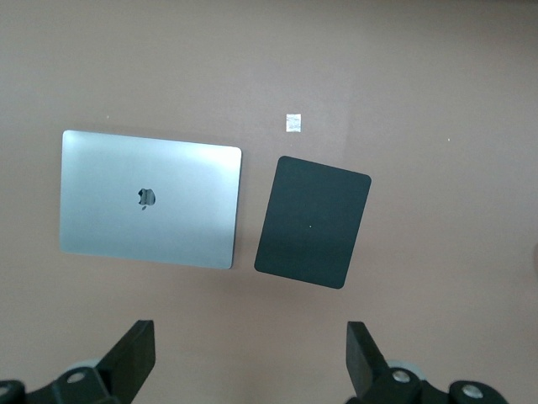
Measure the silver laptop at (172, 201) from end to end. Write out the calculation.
Physical size ≈ 29.9 cm
Edges: (61, 190), (236, 208)
Apparent size = √((236 − 61)² + (208 − 190)²) = 176 px
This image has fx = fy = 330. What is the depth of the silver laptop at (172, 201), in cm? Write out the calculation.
Distance = focal length × physical size / apparent size = 330 × 29.9 / 176 = 56.1 cm
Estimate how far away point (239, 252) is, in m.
0.571
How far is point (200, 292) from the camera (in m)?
0.579
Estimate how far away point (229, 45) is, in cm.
53.1
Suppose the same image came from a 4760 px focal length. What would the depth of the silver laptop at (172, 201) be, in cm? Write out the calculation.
Distance = focal length × physical size / apparent size = 4760 × 29.9 / 176 = 808.7 cm
